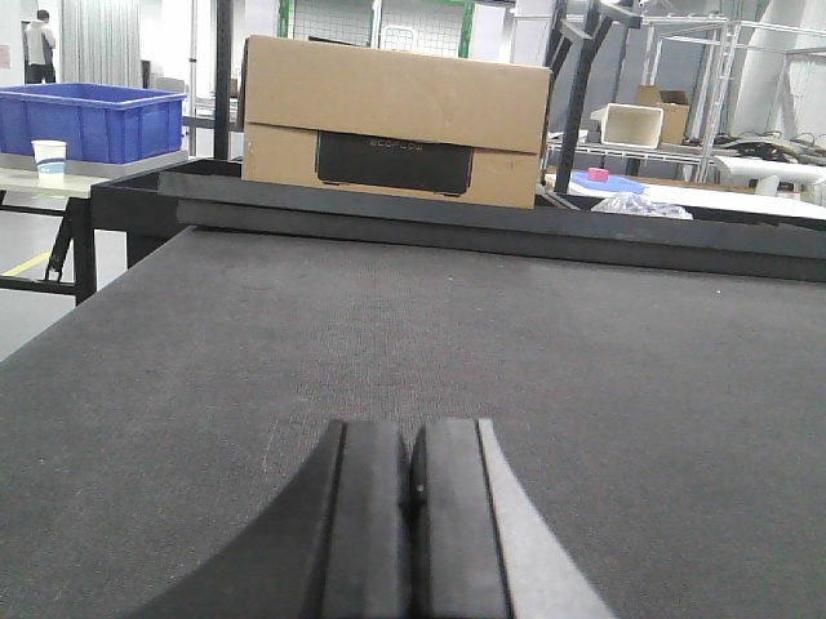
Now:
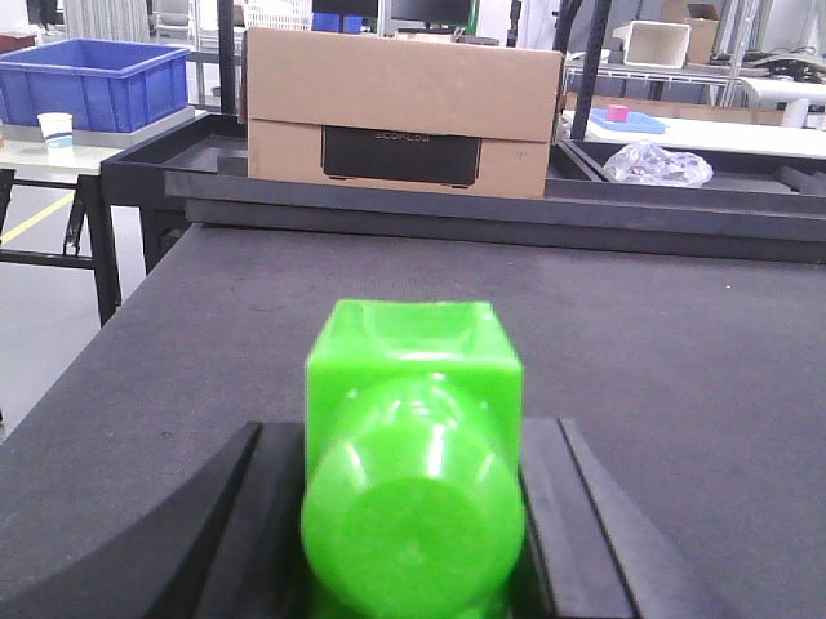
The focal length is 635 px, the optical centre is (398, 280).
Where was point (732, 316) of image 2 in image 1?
[725, 312]
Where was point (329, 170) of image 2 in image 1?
[323, 176]
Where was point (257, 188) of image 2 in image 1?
[250, 190]
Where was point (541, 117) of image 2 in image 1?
[531, 129]
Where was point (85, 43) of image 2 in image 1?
[84, 86]
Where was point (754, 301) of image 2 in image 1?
[745, 302]
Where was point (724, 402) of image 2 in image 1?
[725, 372]
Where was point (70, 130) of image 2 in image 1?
[63, 158]
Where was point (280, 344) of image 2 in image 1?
[272, 313]
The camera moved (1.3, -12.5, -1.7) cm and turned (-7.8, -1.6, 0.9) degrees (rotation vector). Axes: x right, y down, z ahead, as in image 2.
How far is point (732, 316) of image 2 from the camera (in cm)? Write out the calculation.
Match in image 1: (725, 312)
Lens distortion: small
Without the rotation = (725, 312) rotated by (7.8, 1.6, -0.9) degrees = (749, 220)
Parallax in y = 220 - 316 = -96 px
Pixels from centre = 220 - 280 = -60 px
Depth = (focal length × move down - pixels from centre × move ahead) / parallax = (635 × (-12.5) - (-60) × (-1.7)) / (-96) = (-7937.5 - 102) / (-96) = -8039.5 / (-96) = 83.7 cm
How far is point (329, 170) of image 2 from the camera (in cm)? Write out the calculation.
Match in image 1: (323, 176)
Lens distortion: small
Without the rotation = (323, 176) rotated by (7.8, 1.6, -0.9) degrees = (336, 86)
Parallax in y = 86 - 170 = -84 px
Pixels from centre = 86 - 280 = -194 px
Depth = (focal length × move down - pixels from centre × move ahead) / parallax = (635 × (-12.5) - (-194) × (-1.7)) / (-84) = (-7937.5 - 329.8) / (-84) = -8267.3 / (-84) = 98.4 cm
